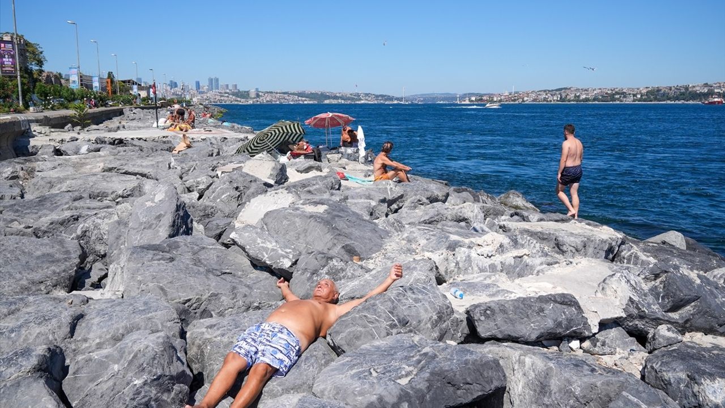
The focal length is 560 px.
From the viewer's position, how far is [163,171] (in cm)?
1155

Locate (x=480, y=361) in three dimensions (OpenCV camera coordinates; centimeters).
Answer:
(84, 113, 398)

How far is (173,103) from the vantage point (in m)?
76.1

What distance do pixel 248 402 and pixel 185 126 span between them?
2138 centimetres

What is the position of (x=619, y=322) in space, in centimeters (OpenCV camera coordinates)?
(236, 108, 509)

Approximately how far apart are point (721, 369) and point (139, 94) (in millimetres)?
83284

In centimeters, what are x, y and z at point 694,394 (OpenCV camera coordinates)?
(252, 144, 420)

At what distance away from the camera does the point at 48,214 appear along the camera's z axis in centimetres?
832

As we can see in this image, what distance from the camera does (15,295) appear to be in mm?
5559

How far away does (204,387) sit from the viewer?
4160 mm

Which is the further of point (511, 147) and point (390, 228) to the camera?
point (511, 147)

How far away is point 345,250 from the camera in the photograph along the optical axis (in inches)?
250

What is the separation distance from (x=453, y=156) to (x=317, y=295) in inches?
947

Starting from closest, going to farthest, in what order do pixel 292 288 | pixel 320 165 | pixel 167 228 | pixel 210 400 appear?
pixel 210 400 < pixel 292 288 < pixel 167 228 < pixel 320 165

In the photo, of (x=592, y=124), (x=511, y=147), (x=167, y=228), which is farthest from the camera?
(x=592, y=124)

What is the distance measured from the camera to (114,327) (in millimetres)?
4496

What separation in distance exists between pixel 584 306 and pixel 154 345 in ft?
12.2

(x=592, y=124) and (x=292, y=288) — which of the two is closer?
(x=292, y=288)

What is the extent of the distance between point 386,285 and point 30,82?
42.7m

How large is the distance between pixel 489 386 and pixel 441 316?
84cm

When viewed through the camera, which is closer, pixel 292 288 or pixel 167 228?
pixel 292 288

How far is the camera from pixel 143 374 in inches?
149

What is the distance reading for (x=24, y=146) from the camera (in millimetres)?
16719
